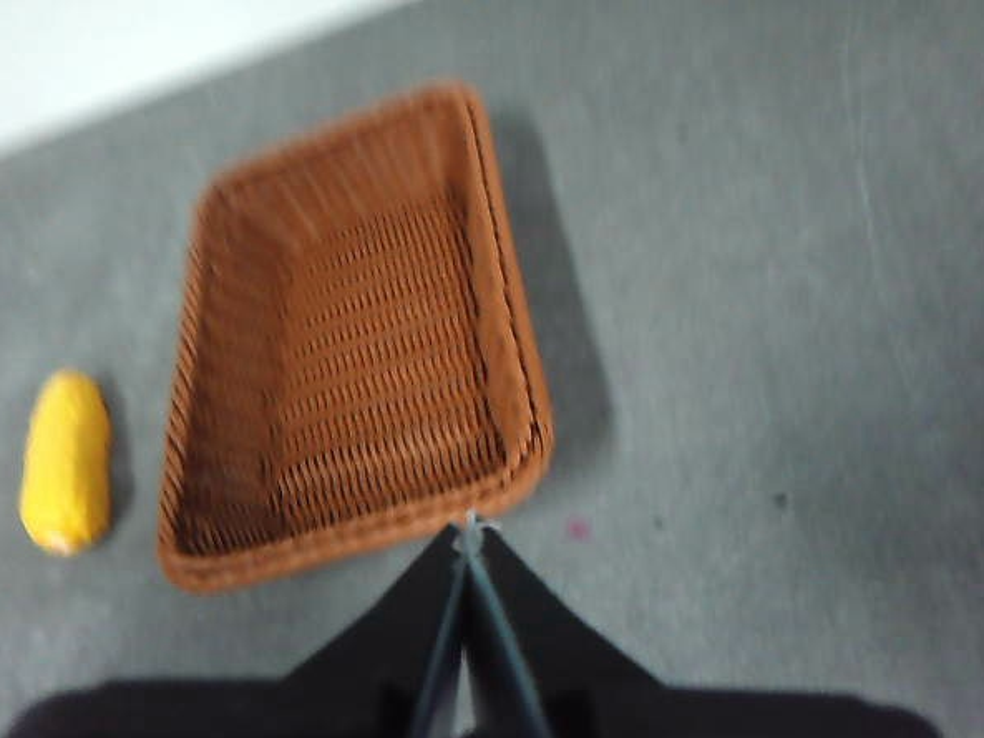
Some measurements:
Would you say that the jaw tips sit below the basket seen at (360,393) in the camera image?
Yes.
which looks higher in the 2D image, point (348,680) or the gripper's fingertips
The gripper's fingertips.
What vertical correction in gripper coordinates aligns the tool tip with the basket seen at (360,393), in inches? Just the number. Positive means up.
-3.1
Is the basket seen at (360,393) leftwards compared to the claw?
Yes.
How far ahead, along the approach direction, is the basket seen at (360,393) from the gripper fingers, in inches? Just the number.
10.9
